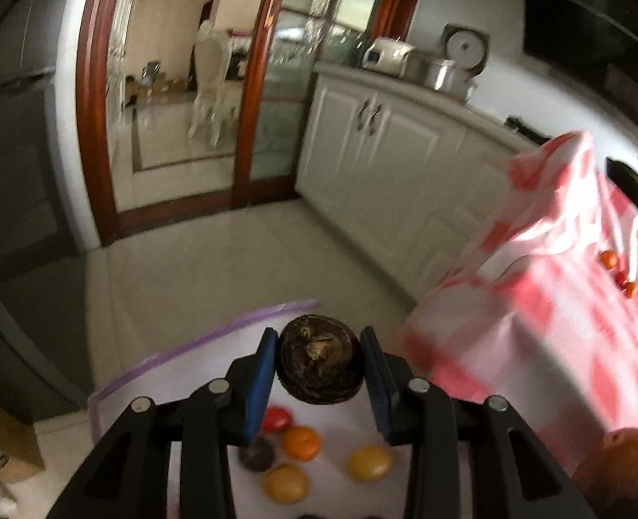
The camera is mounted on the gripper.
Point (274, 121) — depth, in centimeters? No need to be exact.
Approximately 127 centimeters.

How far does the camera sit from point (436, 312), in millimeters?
Approximately 188 millimeters.

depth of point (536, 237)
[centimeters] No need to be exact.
Approximately 22 centimeters.

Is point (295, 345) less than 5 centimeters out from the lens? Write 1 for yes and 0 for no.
0

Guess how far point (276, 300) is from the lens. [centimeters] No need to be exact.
Approximately 98 centimeters.

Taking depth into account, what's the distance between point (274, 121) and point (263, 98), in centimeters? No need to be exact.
Approximately 15 centimeters.

